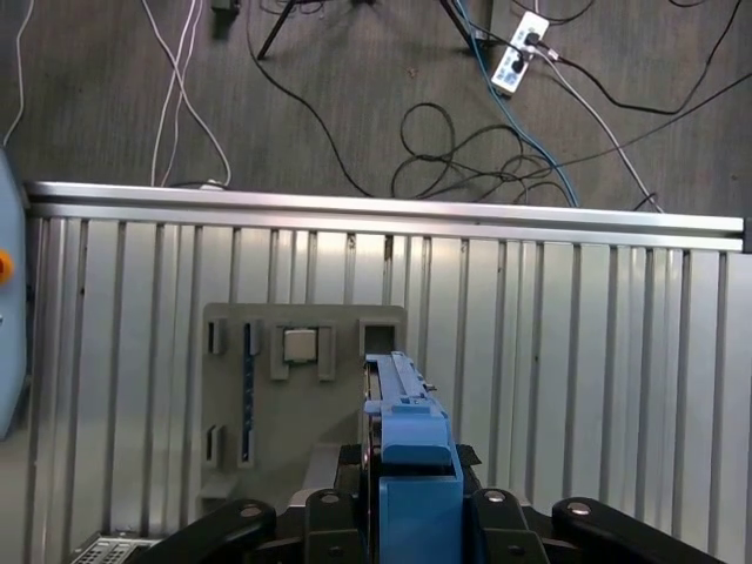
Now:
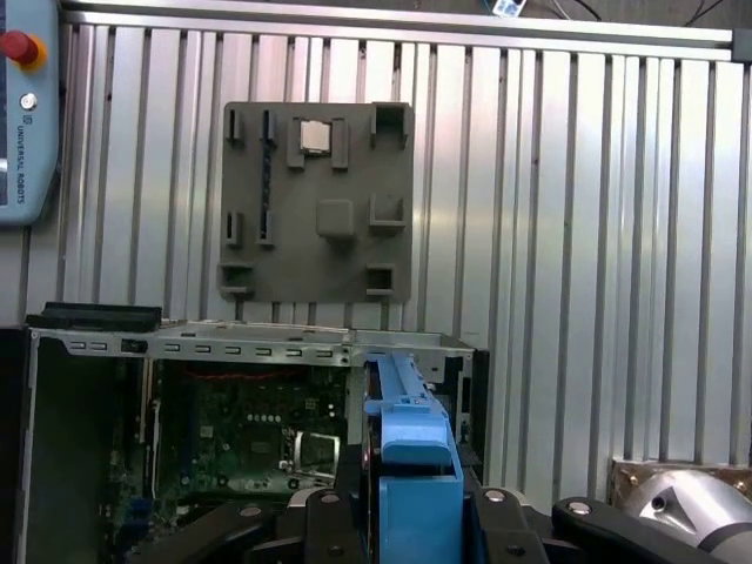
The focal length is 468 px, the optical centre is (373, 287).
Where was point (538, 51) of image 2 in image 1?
[539, 242]
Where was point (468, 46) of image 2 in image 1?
[464, 237]
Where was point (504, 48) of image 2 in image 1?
[503, 240]
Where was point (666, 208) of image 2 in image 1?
[675, 409]
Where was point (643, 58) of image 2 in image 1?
[650, 248]
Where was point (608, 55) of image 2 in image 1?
[612, 246]
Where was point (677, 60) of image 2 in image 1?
[686, 250]
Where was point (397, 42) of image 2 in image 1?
[388, 234]
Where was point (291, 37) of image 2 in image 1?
[275, 229]
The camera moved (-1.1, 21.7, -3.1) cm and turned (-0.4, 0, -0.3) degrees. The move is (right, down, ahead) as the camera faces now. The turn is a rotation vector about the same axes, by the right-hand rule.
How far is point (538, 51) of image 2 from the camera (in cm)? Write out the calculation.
In image 1: (539, 242)
Lens distortion: small
With the camera's turn undone = (539, 242) rotated by (0.4, 0, 0.3) degrees = (539, 240)
Shift in y = 240 − 51 = 189 px
Pixels from centre = 240 − 287 = -47 px
Depth = (focal length × move down − pixels from centre × move ahead) / shift = (468 × 21.7 − (-47) × (-3.1)) / 189 = (10155.6 − 145.7) / 189 = 10009.9 / 189 = 53.0 cm
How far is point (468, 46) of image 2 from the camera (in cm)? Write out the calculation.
In image 1: (464, 237)
Lens distortion: small
With the camera's turn undone = (464, 237) rotated by (0.4, 0, 0.3) degrees = (464, 234)
Shift in y = 234 − 46 = 188 px
Pixels from centre = 234 − 287 = -53 px
Depth = (focal length × move down − pixels from centre × move ahead) / shift = (468 × 21.7 − (-53) × (-3.1)) / 188 = (10155.6 − 164.3) / 188 = 9991.3 / 188 = 53.1 cm
